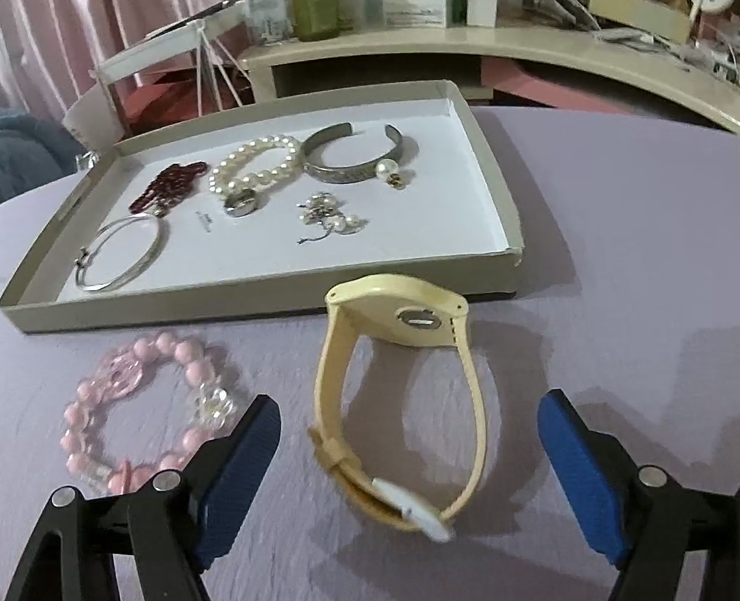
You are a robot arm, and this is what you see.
Q: How far does the camera sit from the surface at x=356, y=141?
[A] 0.254 m
[B] 0.178 m
[C] 0.124 m
A: A
Q: How far is the surface at x=141, y=301 from the surface at x=251, y=248?
[A] 0.065 m
[B] 0.045 m
A: A
Q: The surface at x=407, y=418 vs the surface at x=141, y=301: is the first one nearer the camera?
[A] No
[B] Yes
A: B
